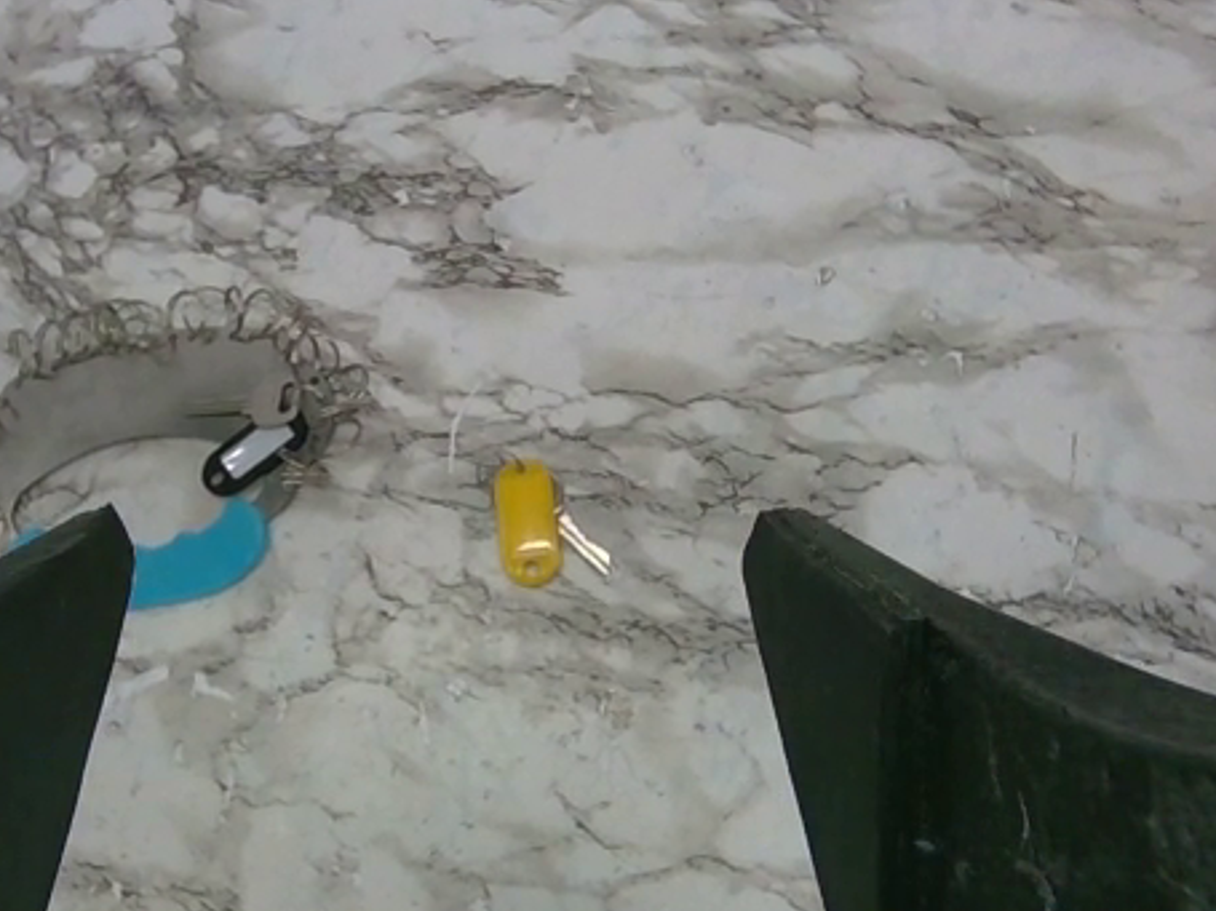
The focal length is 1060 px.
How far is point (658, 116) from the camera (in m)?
0.459
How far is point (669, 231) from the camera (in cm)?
43.5
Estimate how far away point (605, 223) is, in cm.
44.3
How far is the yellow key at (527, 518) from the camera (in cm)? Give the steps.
True span ≈ 4.6 cm
Endpoints: (523, 463), (532, 585)
Span in the image = √((532 − 523)² + (585 − 463)²) = 122 px
Depth = focal length × true span / span in the image = 1060 × 4.6 / 122 = 40.0 cm
